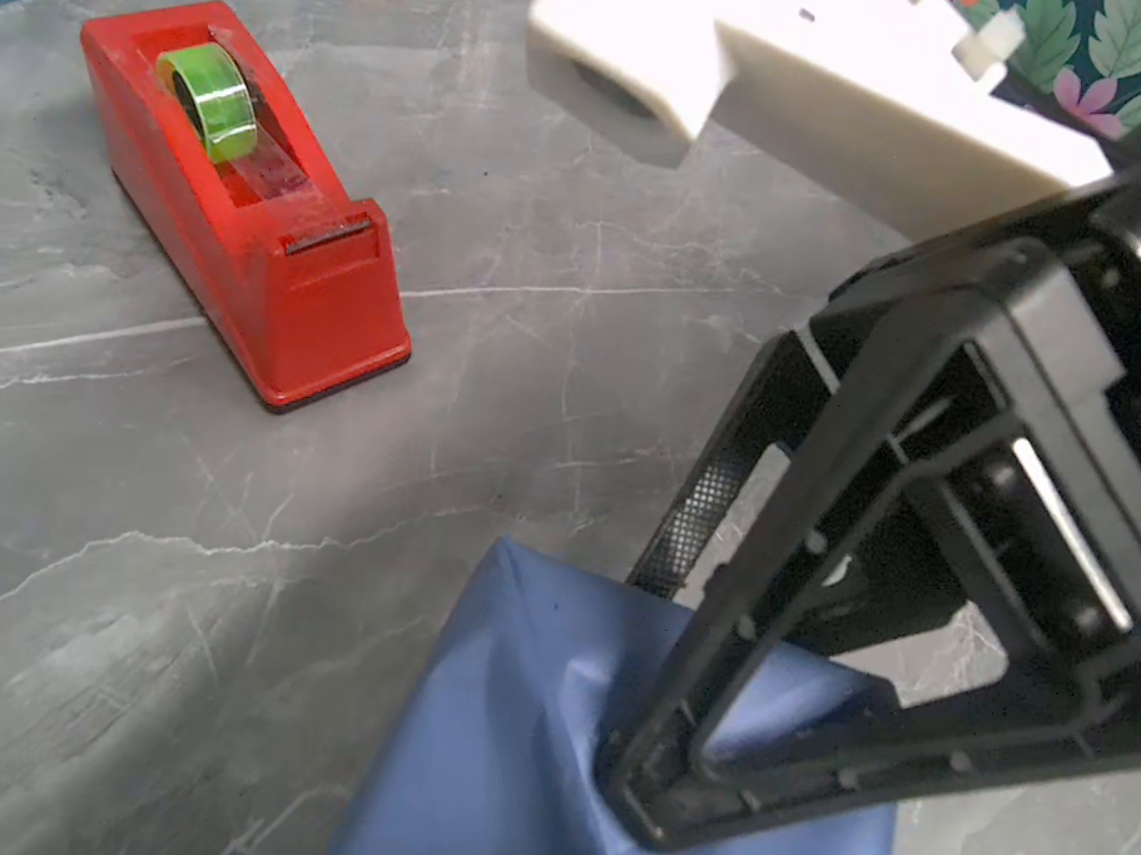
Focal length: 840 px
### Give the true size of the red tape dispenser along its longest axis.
160 millimetres

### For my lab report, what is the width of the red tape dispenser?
70 millimetres

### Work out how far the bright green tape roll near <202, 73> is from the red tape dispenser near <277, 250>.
85 millimetres

